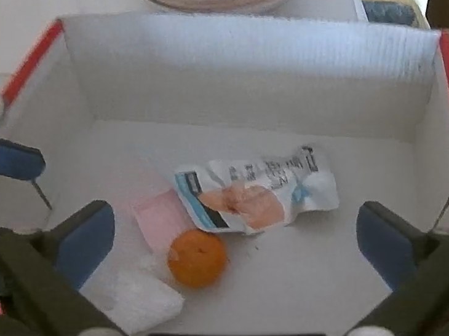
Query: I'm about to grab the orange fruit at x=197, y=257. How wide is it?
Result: Around 35 mm, I'd say.
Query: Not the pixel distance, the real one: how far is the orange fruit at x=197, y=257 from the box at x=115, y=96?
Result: Somewhere around 162 mm.
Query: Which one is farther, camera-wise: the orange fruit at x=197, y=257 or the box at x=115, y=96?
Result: The farther one is the box.
